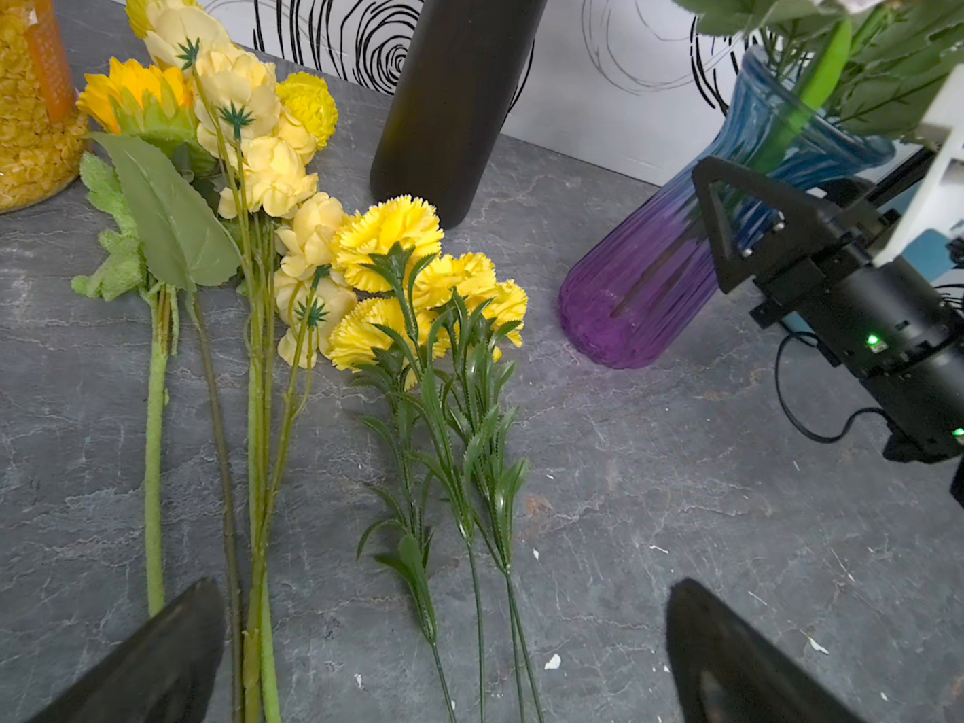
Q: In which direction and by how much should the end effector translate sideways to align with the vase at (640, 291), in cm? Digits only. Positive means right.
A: 14.9
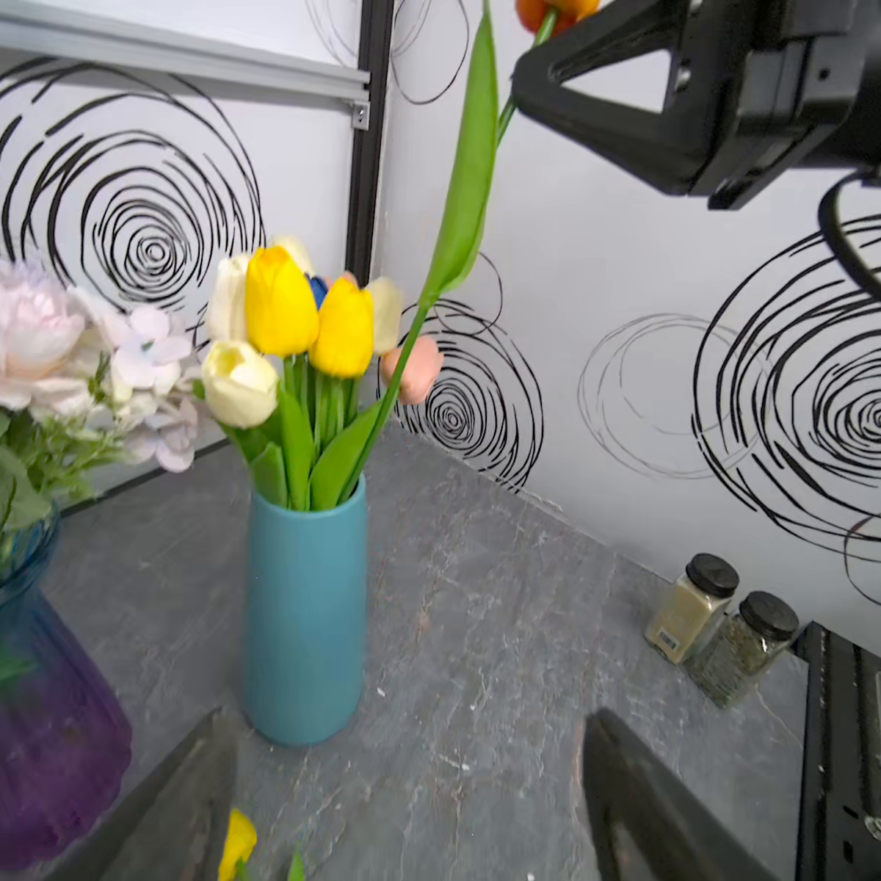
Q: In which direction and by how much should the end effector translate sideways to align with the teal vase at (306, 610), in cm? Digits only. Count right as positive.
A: -6.8
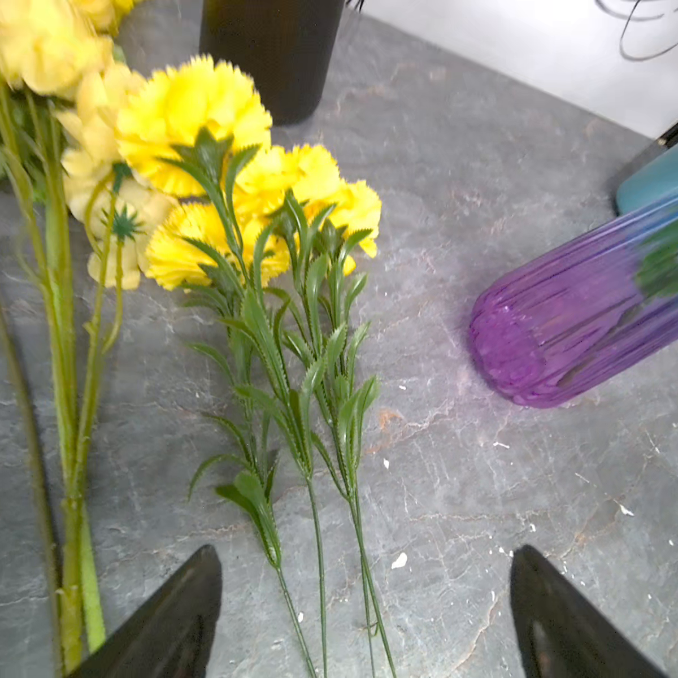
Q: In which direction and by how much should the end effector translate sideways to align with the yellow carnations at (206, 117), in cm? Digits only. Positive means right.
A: -7.1
